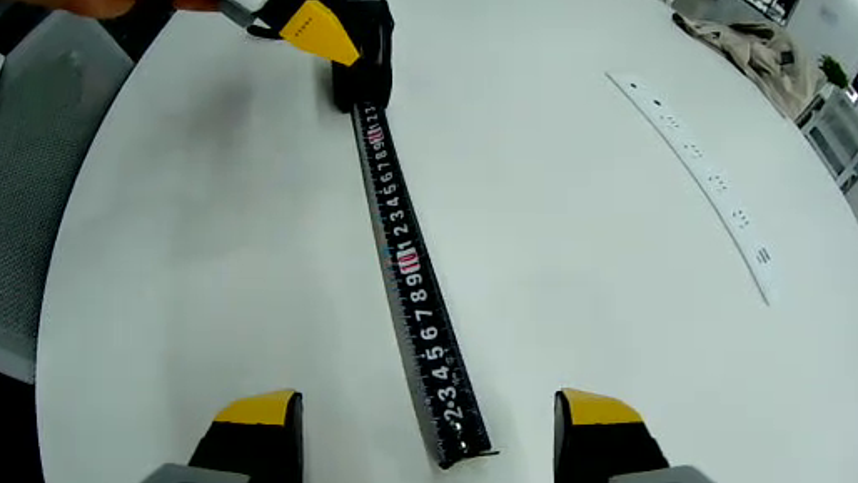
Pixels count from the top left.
I'm about to grab the tape measure at (x=444, y=400). How wide is it?
Answer:
Looks like 2.5 cm.
Distance of the tape measure at (x=444, y=400) from the lens?
Answer:
The depth is 14.4 cm.
